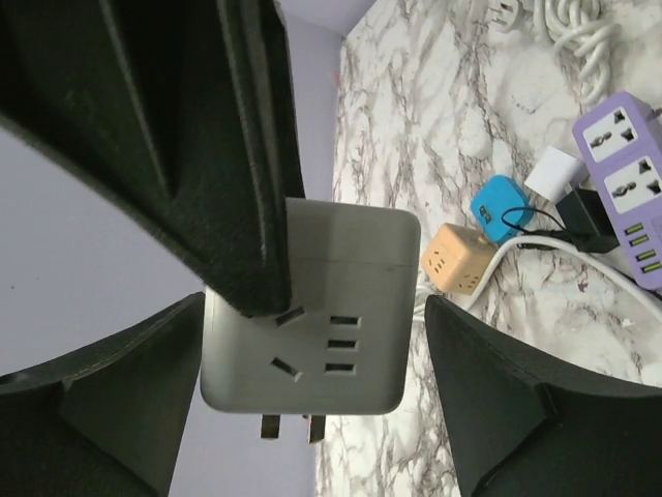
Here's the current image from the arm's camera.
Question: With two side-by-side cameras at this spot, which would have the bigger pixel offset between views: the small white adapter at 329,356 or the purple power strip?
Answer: The small white adapter

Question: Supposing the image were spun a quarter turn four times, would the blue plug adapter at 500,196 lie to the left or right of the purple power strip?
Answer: Left

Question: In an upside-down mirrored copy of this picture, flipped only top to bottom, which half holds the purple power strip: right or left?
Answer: Right

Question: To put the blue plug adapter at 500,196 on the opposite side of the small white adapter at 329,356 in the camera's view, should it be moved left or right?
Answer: Left

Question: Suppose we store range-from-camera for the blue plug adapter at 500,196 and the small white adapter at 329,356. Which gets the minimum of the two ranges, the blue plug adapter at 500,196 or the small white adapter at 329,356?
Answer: The small white adapter

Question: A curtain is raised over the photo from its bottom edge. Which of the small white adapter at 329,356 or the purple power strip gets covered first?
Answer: The small white adapter

